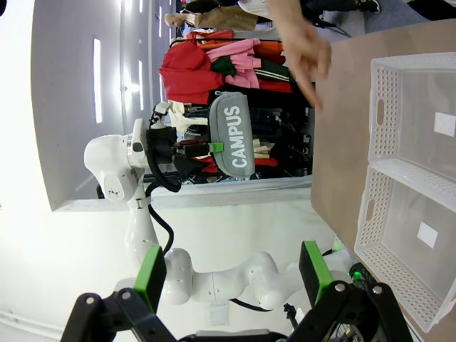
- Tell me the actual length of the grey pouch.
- Approximately 20.2 centimeters
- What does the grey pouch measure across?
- Approximately 9.9 centimeters
